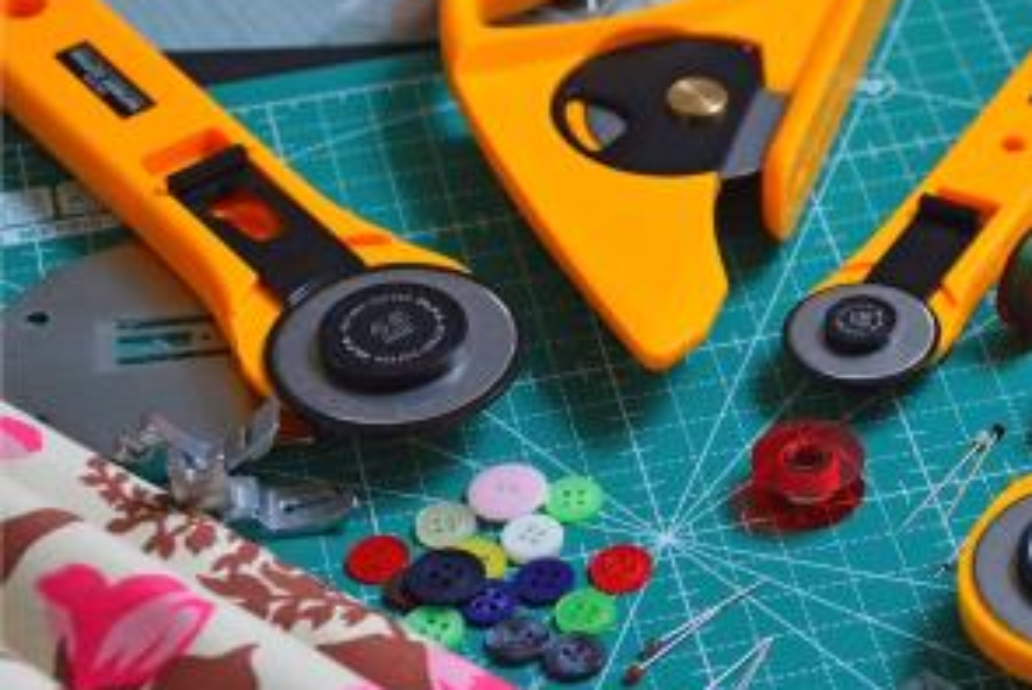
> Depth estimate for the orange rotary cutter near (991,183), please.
around 30.5 inches
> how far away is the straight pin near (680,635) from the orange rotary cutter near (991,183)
around 4.9 inches
